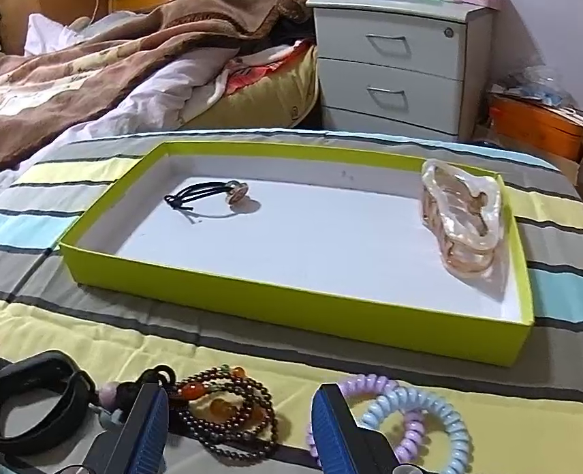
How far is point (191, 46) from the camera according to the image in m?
0.885

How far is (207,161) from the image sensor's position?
35.1 centimetres

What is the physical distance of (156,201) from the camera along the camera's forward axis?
0.330 m

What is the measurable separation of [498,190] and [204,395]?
0.210m

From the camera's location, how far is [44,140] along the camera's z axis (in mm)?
634

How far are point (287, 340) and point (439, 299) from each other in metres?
0.093

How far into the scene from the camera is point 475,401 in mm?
179

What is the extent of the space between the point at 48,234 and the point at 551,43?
138.9 centimetres

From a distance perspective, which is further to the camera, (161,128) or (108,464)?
(161,128)

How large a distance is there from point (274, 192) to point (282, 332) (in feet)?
0.454

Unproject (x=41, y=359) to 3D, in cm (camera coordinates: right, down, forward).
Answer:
(-13.3, 6.3, 18.9)

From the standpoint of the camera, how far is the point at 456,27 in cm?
80.2

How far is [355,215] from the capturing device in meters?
0.299

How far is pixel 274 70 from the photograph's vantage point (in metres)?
1.021

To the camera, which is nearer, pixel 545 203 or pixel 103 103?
pixel 545 203

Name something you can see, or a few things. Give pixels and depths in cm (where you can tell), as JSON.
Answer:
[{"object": "black hair tie", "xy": [205, 189]}, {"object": "white nightstand", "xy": [397, 65], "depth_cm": 94.1}, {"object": "beaded bracelets", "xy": [233, 420]}, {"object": "lime tray", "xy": [295, 304], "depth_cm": 20.6}, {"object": "black band", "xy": [36, 403]}]

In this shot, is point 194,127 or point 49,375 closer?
point 49,375

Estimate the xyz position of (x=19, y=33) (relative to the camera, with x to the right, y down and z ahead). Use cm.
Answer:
(-149.7, -125.2, 184.7)
